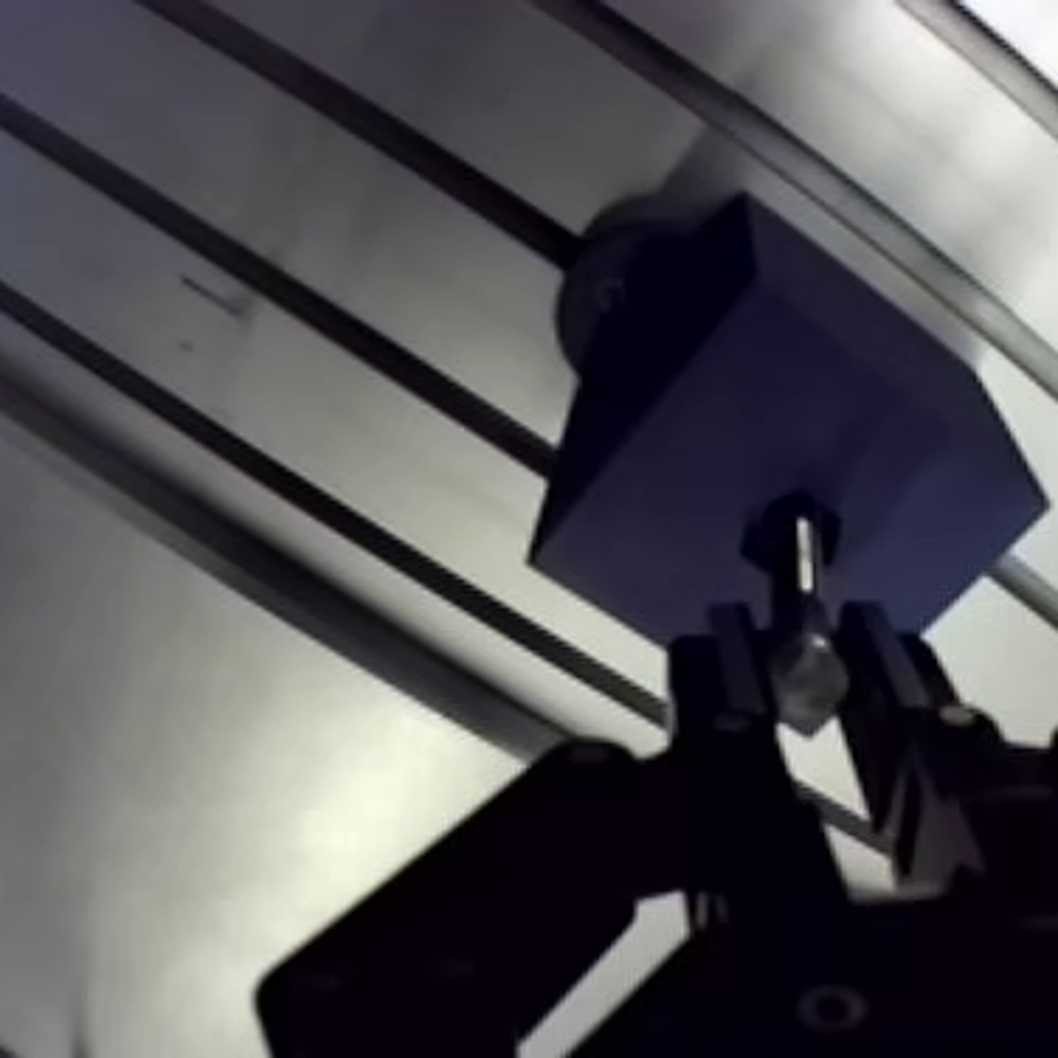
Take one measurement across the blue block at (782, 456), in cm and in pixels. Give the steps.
True size ≈ 8.9 cm
Endpoints: (646, 634), (895, 310)
Size in pixels = √((895 − 646)² + (634 − 310)²) = 409 px
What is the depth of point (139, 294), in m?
0.265
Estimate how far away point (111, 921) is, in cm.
39.2
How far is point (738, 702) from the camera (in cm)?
14.4
